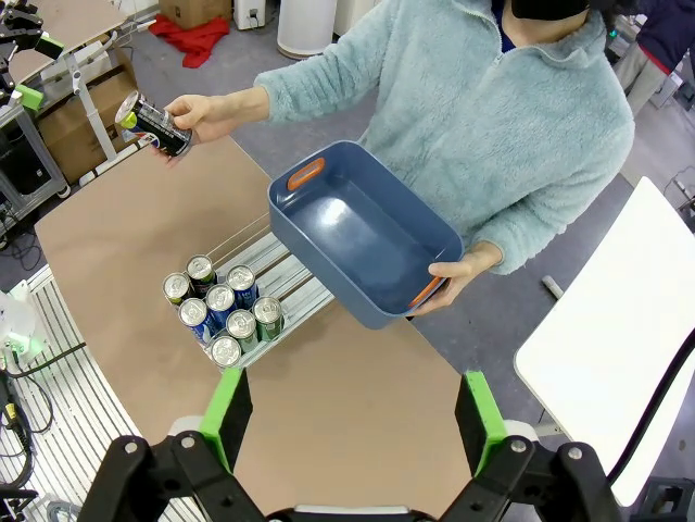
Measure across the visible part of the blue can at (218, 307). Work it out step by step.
Actual size ≈ 4.9 cm
Edge pixels: (209, 312), (234, 299)
Size in pixels = √((234 − 209)² + (312 − 299)²) = 28 px
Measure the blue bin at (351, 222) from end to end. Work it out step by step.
Actual size ≈ 29.2 cm
Edge pixels: (297, 165), (427, 296)
Size in pixels = √((427 − 297)² + (296 − 165)²) = 185 px
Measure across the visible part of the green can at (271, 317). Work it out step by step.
Actual size ≈ 4.8 cm
Edge pixels: (256, 321), (282, 315)
Size in pixels = √((282 − 256)² + (321 − 315)²) = 27 px
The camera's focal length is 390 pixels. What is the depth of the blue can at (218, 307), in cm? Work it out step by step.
Distance = focal length × actual size / size in pixels = 390 × 4.9 / 28 = 68.3 cm
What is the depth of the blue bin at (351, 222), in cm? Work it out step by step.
Distance = focal length × actual size / size in pixels = 390 × 29.2 / 185 = 61.6 cm
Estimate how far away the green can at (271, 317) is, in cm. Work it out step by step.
Distance = focal length × actual size / size in pixels = 390 × 4.8 / 27 = 69.3 cm
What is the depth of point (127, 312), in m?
0.763
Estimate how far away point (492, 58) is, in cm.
50.5
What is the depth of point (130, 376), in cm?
70.9
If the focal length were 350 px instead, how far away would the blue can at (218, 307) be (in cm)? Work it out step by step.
Distance = focal length × actual size / size in pixels = 350 × 4.9 / 28 = 61.3 cm
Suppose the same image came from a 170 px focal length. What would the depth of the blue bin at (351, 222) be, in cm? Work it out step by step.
Distance = focal length × actual size / size in pixels = 170 × 29.2 / 185 = 26.8 cm
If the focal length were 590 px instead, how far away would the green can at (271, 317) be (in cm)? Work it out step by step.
Distance = focal length × actual size / size in pixels = 590 × 4.8 / 27 = 104.9 cm
